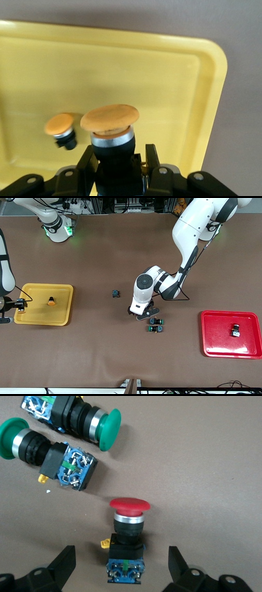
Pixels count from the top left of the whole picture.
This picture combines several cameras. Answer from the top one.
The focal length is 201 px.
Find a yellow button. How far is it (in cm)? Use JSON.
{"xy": [110, 119], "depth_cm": 13.0}
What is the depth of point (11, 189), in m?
0.10
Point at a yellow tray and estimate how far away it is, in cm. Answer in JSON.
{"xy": [148, 76], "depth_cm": 27.1}
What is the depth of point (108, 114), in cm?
13.6
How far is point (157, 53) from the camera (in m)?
0.26
